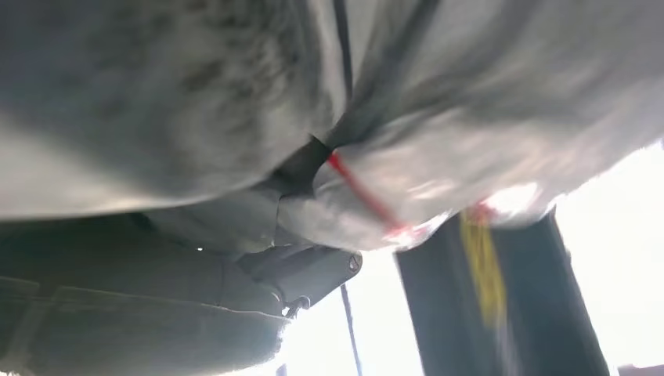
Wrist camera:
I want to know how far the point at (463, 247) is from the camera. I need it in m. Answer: roughly 0.317 meters
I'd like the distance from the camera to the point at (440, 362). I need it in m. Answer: roughly 0.301 meters
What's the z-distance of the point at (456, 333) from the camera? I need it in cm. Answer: roughly 30.3 centimeters
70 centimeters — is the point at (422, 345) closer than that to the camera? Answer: yes
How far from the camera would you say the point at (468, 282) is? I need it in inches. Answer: roughly 12.2 inches
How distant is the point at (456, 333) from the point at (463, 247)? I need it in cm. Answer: roughly 7.7 centimeters
